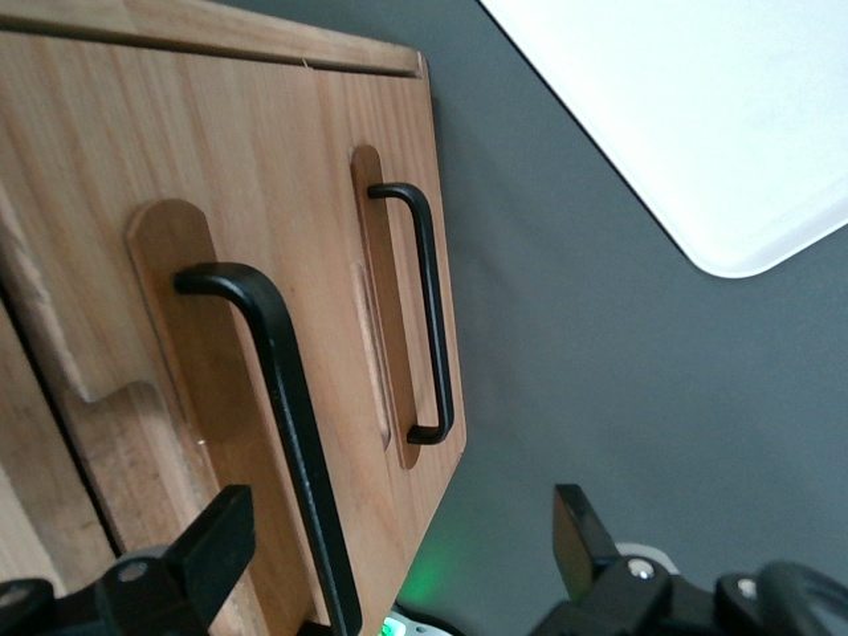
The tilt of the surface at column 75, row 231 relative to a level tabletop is 89°.
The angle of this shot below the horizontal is 58°.
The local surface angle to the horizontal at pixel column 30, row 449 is 90°.
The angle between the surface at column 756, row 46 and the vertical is 90°.
